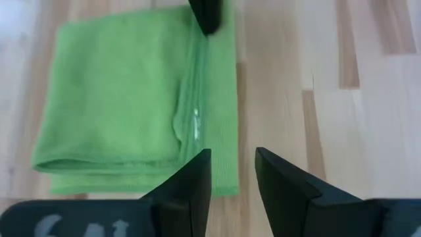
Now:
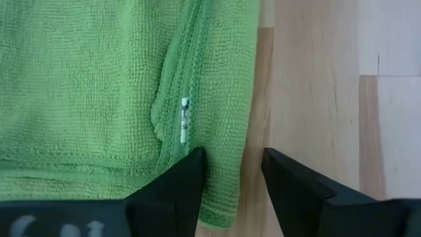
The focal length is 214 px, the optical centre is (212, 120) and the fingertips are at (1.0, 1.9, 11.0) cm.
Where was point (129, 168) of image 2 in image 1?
[160, 161]
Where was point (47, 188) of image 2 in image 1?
[105, 180]
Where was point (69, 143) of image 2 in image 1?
[118, 149]
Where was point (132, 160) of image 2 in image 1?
[162, 156]
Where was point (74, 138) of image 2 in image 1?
[122, 145]
